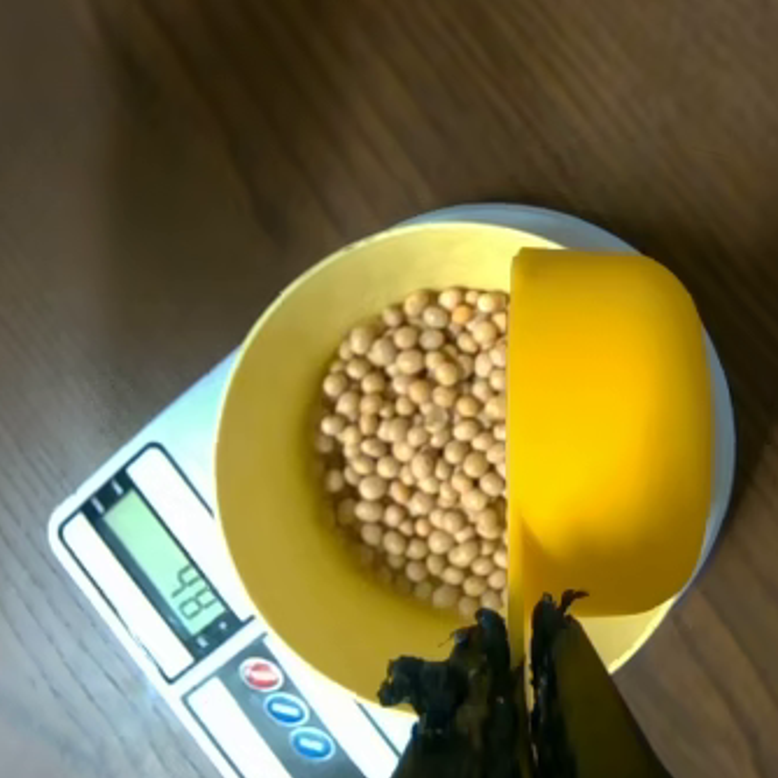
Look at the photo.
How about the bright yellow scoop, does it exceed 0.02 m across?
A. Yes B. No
A. Yes
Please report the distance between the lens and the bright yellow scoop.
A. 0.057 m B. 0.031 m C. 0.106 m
C. 0.106 m
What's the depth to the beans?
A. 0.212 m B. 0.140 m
A. 0.212 m
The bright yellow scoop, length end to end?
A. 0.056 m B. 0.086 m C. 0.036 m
A. 0.056 m
